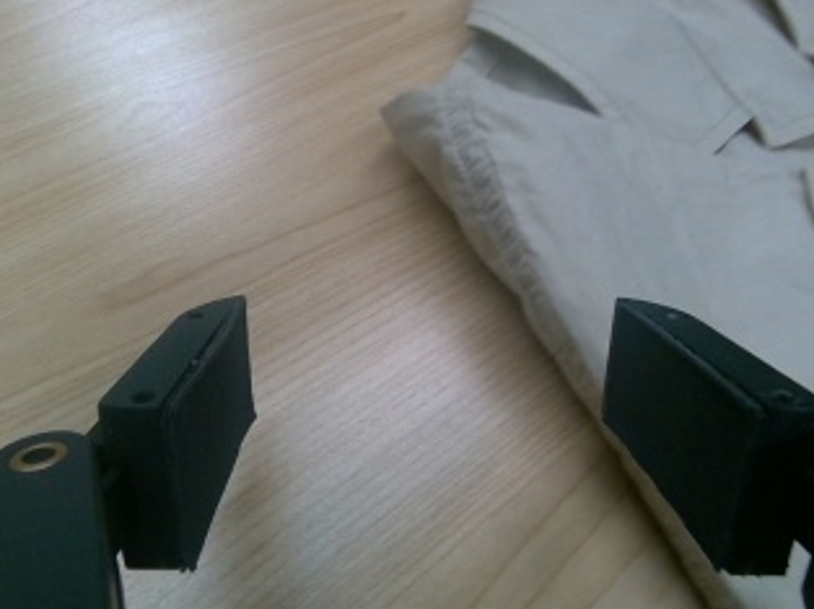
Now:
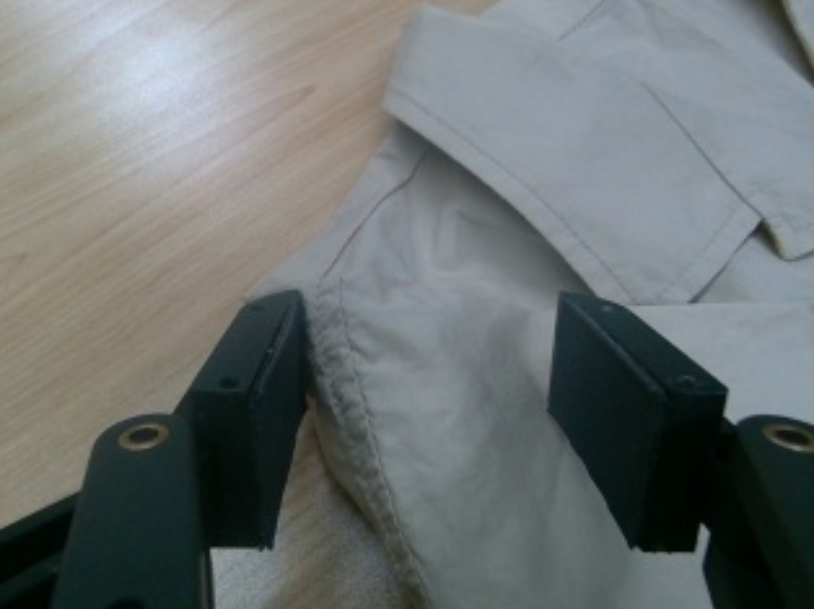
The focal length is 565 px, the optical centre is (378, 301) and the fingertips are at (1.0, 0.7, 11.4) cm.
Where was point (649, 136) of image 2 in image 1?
[672, 50]
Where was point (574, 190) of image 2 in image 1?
[618, 78]
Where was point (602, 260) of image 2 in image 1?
[639, 127]
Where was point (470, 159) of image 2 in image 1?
[541, 53]
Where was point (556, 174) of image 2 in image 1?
[604, 67]
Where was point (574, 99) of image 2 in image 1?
[619, 18]
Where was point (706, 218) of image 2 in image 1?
[712, 111]
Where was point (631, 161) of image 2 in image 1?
[659, 65]
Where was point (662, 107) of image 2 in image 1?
[683, 33]
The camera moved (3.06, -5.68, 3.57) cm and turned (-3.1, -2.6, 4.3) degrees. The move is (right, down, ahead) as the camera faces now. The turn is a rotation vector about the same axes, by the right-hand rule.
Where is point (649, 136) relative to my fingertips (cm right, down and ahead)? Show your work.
Same point in image 1: (672, 50)
Lens distortion: small
Without the rotation = (672, 50) rotated by (3.1, 2.6, -4.3) degrees = (692, -18)
Disparity in y = -18 - 136 = -154 px
Pixels from centre = -18 - 301 = -319 px
Depth = (focal length · move down - pixels from centre · move ahead) / disparity = (565 · (-5.68) - (-319) · 3.57) / (-154) = (-3209.2 - (-1138.83)) / (-154) = -2070.37 / (-154) = 13.4 cm
Right of the camera = (x - centre x) · depth / focal length = (649 - 378) · 13.4 / 565 = 6.4 cm
Down from the camera = (y - centre y) · depth / focal length = (136 - 301) · 13.4 / 565 = -3.9 cm
From the fingertips = (right, down, depth) - fingertips = (6.4, -3.9, 13.4) - (1.0, 0.7, 11.4) = (5.4, -4.6, 2.0) cm
Would closing now pinch that exact spot? no
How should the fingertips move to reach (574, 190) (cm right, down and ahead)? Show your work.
Same point in image 1: (618, 78)
Lens distortion: small
Without the rotation = (618, 78) rotated by (3.1, 2.6, -4.3) degrees = (636, 18)
Disparity in y = 18 - 190 = -172 px
Pixels from centre = 18 - 301 = -283 px
Depth = (focal length · move down - pixels from centre · move ahead) / disparity = (565 · (-5.68) - (-283) · 3.57) / (-172) = (-3209.2 - (-1010.31)) / (-172) = -2198.89 / (-172) = 12.8 cm
Right of the camera = (x - centre x) · depth / focal length = (574 - 378) · 12.8 / 565 = 4.4 cm
Down from the camera = (y - centre y) · depth / focal length = (190 - 301) · 12.8 / 565 = -2.5 cm
From the fingertips = (right, down, depth) - fingertips = (4.4, -2.5, 12.8) - (1.0, 0.7, 11.4) = (3.4, -3.2, 1.4) cm
Would closing now pinch that exact spot? no
